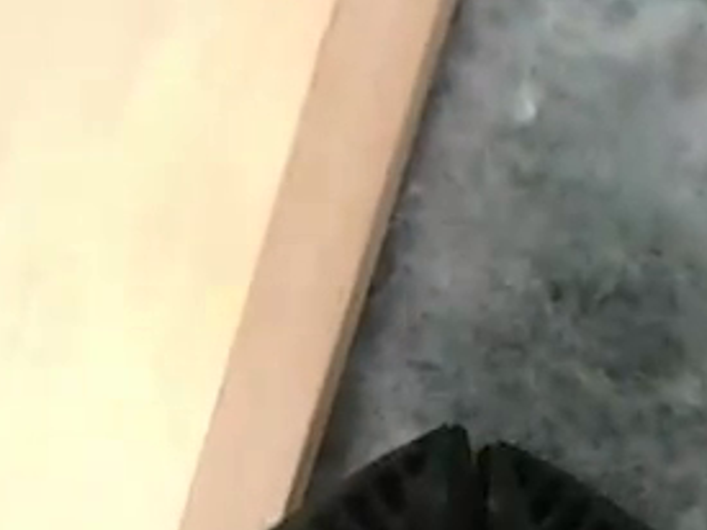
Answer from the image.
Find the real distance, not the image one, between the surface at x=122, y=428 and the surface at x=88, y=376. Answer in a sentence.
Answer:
The estimated distance from the surface at x=88, y=376 to the surface at x=122, y=428 is 0.006 m.
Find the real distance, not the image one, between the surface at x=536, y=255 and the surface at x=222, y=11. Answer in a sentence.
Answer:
The estimated distance from the surface at x=222, y=11 to the surface at x=536, y=255 is 0.040 m.
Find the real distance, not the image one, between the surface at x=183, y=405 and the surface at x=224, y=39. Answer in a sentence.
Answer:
The estimated distance from the surface at x=224, y=39 to the surface at x=183, y=405 is 0.038 m.
